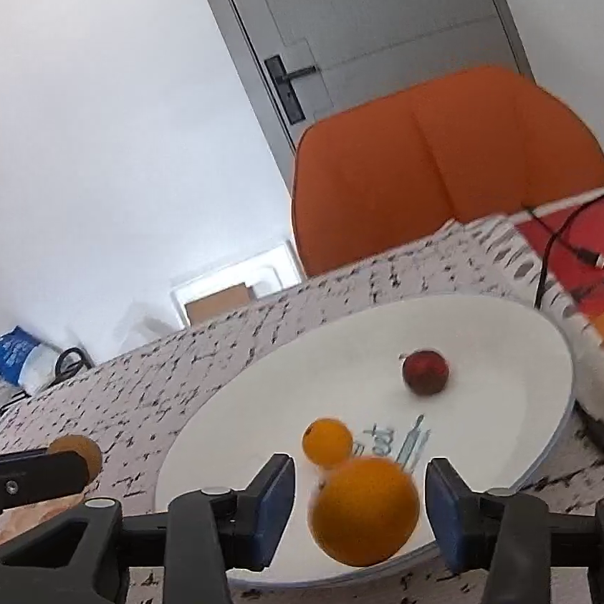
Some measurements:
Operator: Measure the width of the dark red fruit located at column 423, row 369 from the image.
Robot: approximately 1.0 inches
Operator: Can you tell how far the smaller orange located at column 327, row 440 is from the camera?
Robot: approximately 10.1 inches
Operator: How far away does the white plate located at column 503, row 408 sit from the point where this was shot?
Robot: approximately 9.5 inches
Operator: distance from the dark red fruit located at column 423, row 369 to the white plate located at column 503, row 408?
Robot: approximately 2.2 inches
